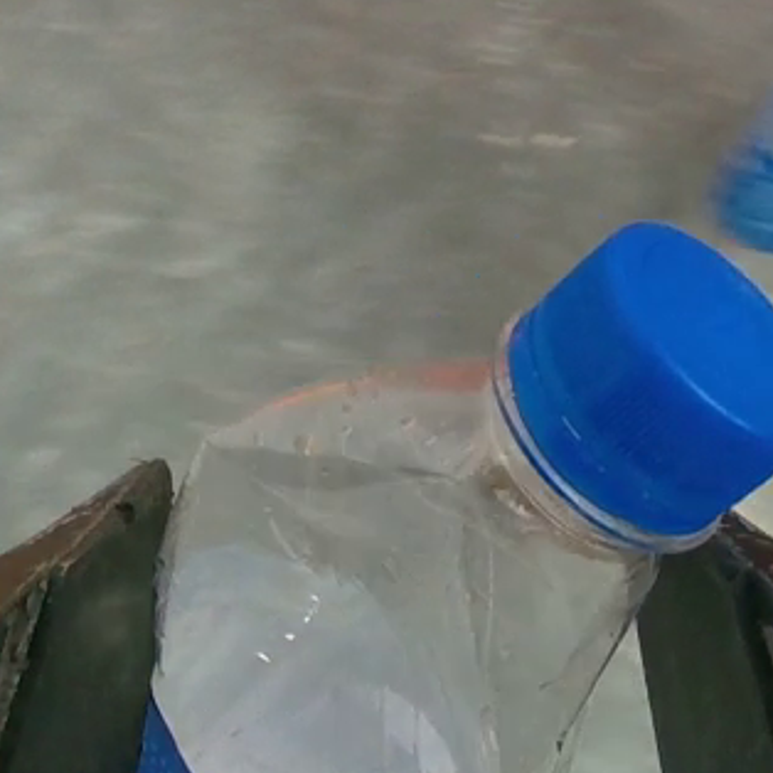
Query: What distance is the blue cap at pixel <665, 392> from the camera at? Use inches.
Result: approx. 3.5 inches
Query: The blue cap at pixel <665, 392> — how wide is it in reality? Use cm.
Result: approx. 2.9 centimeters
